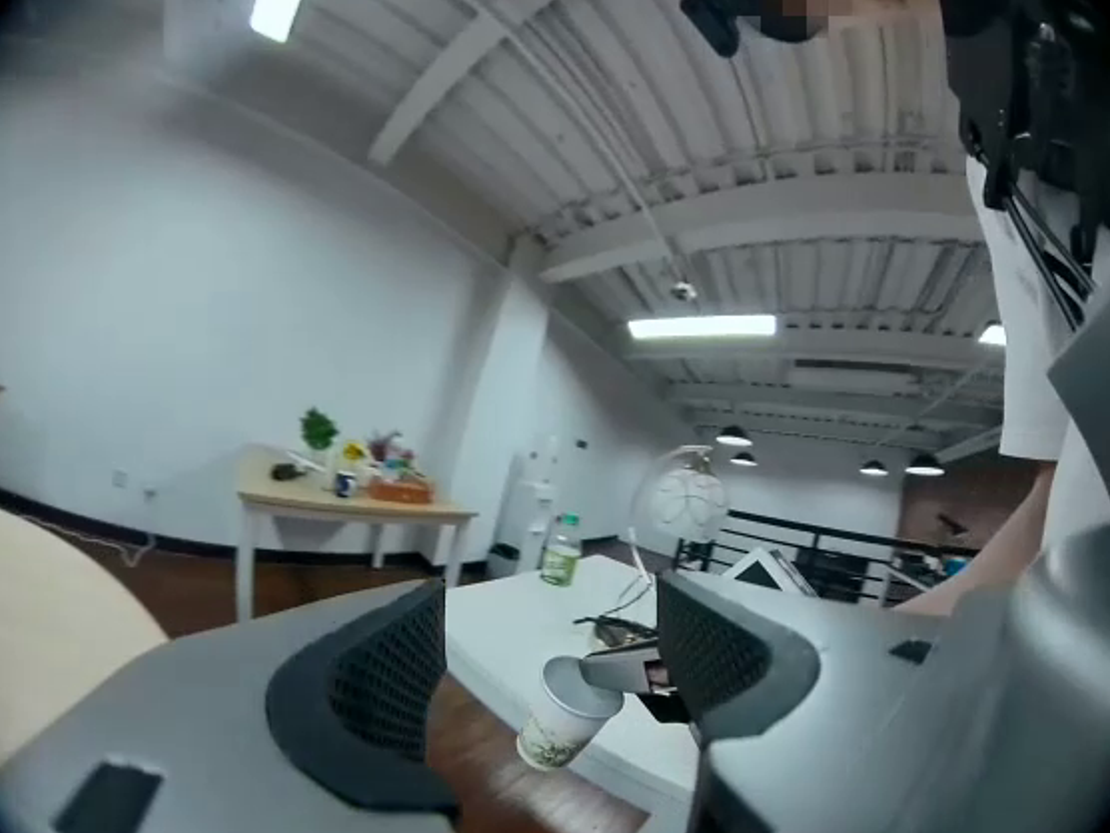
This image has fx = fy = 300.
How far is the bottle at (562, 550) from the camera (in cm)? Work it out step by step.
Physical size ≈ 12.8 cm
Endpoints: (553, 584), (572, 515)
Size in pixels = √((572 - 553)² + (584 - 515)²) = 72 px
Depth = focal length · physical size / size in pixels = 300 · 12.8 / 72 = 53.3 cm
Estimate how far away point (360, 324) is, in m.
1.766
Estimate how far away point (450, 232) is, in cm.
211.8
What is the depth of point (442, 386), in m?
2.334
